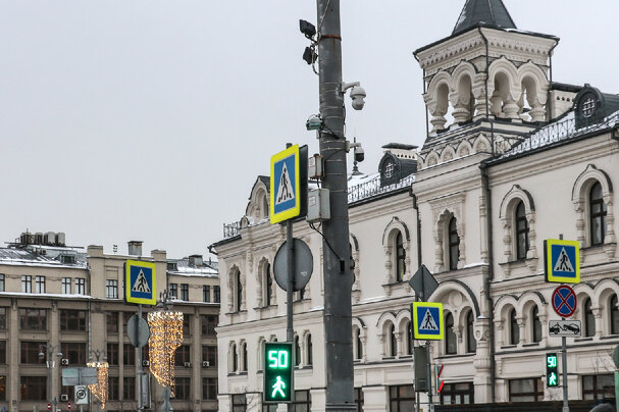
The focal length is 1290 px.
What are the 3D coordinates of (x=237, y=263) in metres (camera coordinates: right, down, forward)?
(-4.49, 3.56, 79.88)

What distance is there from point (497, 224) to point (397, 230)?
26.6 feet

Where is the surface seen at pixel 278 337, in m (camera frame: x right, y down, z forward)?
(-1.78, 7.54, 74.62)

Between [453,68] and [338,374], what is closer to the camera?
[338,374]

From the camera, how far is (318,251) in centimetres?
7213

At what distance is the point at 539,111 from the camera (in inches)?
2491

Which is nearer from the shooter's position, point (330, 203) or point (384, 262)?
point (330, 203)

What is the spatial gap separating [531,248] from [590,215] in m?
3.34

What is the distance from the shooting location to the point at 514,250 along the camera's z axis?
57.1 m

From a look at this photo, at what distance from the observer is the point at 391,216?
214ft

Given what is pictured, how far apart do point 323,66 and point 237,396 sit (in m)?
62.0

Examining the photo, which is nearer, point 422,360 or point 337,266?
point 337,266

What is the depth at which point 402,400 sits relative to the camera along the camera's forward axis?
63.9 m

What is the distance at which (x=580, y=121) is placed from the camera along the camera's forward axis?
55.8 m

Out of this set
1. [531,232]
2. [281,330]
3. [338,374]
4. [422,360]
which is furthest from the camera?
[281,330]

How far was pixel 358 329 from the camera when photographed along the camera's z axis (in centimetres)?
6770

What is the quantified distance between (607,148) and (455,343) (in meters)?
12.7

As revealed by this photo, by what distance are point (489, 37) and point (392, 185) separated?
10420 millimetres

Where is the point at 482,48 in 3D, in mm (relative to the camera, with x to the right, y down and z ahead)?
(8217, -7492, 61622)

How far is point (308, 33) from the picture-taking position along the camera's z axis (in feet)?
60.0

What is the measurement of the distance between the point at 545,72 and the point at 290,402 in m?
50.1

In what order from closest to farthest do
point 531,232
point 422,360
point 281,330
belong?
point 422,360, point 531,232, point 281,330

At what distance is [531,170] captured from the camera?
185 feet
